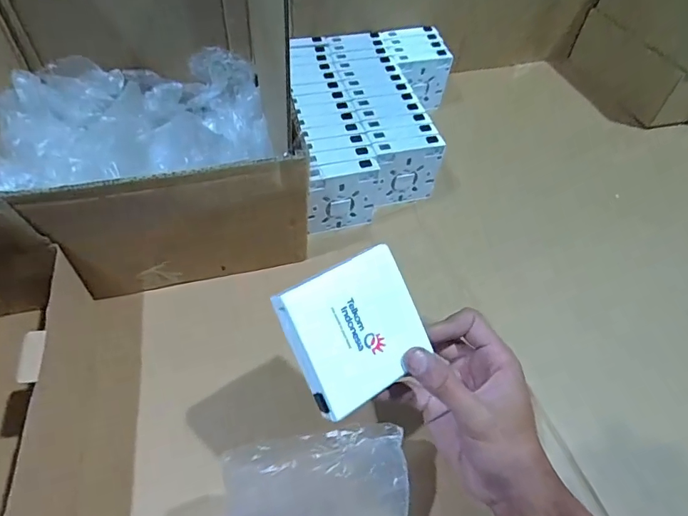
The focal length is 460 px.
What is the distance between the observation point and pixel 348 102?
1.818 ft

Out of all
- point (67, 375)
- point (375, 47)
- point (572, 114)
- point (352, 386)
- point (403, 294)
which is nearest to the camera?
point (352, 386)

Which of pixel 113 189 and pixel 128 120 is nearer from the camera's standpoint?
pixel 113 189

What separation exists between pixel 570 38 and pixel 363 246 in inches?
23.14

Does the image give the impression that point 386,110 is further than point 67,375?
Yes

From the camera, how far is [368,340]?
0.967 feet

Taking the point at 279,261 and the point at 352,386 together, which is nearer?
the point at 352,386

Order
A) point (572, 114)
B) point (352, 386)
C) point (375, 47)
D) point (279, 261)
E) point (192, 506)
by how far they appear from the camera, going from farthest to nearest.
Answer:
point (572, 114) → point (375, 47) → point (279, 261) → point (192, 506) → point (352, 386)

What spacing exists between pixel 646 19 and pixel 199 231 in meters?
0.69

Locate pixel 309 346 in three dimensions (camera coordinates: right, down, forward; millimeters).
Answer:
(-21, 53, 275)

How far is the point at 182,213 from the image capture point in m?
0.41

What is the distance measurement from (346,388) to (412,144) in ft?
1.06

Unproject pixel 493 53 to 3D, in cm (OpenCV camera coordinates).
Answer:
(26.6, -36.2, 80.9)

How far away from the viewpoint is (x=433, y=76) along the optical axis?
2.151ft

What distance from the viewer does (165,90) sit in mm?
564

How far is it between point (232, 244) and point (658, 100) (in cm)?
64.7

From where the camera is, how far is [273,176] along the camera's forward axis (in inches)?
15.74

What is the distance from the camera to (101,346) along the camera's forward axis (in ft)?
1.38

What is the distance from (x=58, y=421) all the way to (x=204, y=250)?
0.19 m

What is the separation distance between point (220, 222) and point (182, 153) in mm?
87

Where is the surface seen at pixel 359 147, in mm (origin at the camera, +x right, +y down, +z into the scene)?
(17, -122, 508)

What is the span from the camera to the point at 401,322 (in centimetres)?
30.9

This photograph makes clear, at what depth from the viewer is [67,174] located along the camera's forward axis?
0.41 metres
